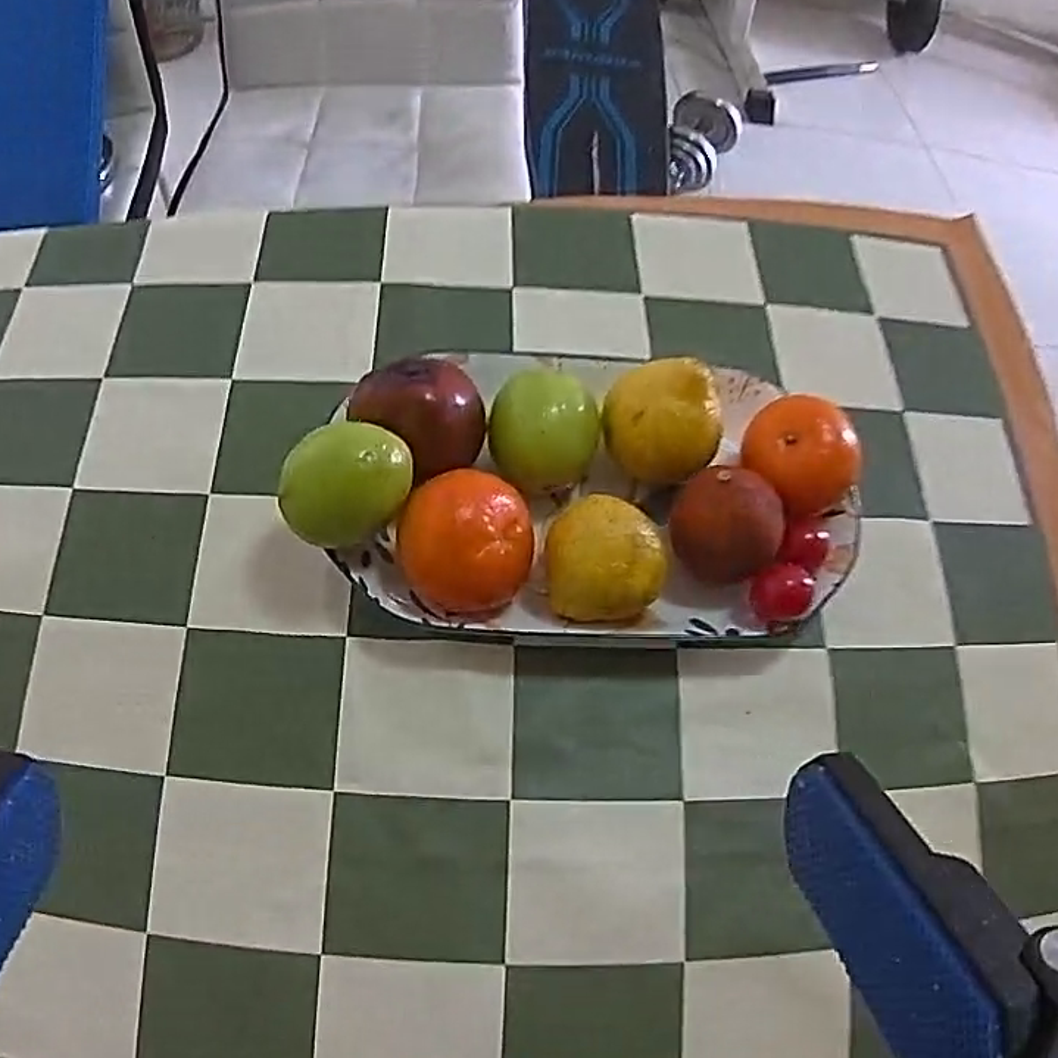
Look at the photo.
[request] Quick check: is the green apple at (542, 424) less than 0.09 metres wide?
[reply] yes
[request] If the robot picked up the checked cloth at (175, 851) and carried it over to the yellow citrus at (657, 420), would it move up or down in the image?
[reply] up
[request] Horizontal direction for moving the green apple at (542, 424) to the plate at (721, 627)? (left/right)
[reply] right
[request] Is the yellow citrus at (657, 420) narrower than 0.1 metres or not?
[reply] yes
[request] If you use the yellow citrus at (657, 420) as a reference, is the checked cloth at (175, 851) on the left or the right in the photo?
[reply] left
